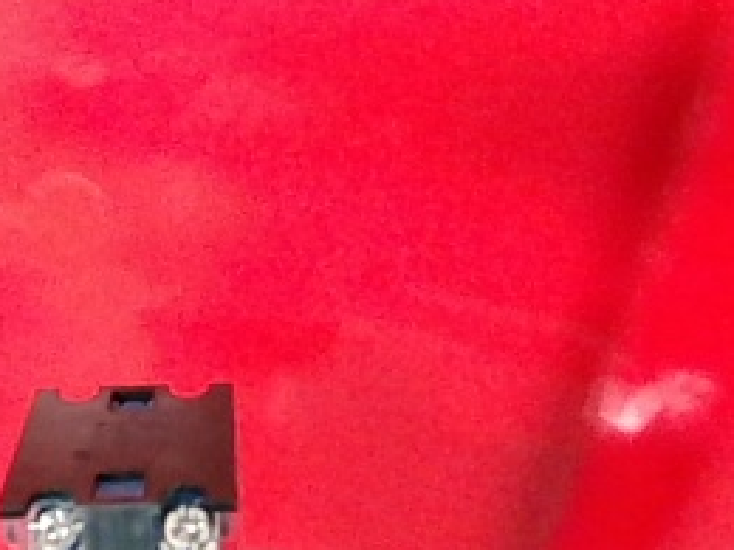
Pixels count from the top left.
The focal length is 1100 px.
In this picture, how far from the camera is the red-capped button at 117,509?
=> The depth of the red-capped button at 117,509 is 11.9 centimeters.
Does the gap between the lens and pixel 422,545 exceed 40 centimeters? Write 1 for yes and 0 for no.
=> 0
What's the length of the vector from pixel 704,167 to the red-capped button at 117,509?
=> The distance of pixel 704,167 from the red-capped button at 117,509 is about 12.3 centimeters.
